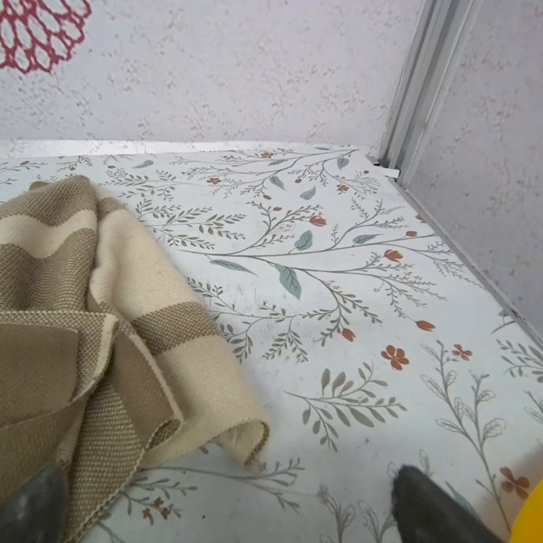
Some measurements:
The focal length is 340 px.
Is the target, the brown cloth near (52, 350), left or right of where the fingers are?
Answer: left
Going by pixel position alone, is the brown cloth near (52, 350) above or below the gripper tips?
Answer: above
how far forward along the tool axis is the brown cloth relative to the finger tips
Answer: 8.4 cm
